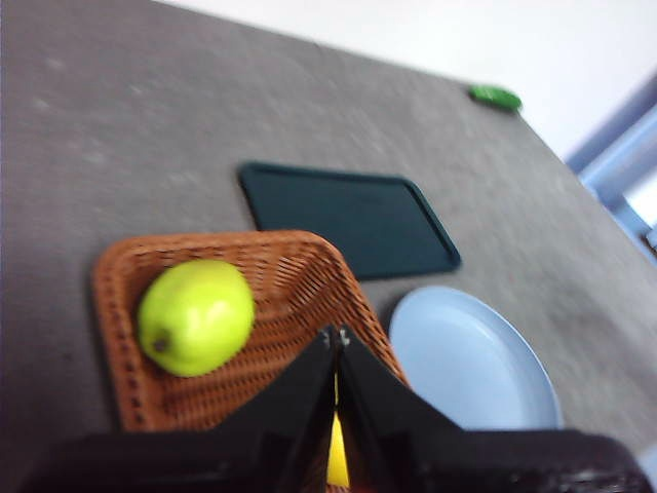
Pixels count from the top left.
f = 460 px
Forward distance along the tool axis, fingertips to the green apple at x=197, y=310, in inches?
5.5 in
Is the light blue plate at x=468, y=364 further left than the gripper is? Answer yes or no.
no
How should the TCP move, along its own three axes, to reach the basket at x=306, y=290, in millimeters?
left by 26 mm, down by 108 mm and forward by 258 mm
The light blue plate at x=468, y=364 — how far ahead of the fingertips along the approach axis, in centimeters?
30.3 cm
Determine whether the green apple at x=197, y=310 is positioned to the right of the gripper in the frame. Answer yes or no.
no
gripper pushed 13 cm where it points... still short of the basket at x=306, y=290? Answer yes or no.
yes
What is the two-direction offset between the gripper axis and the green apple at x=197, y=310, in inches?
left by 3.4 in and down by 2.6 in
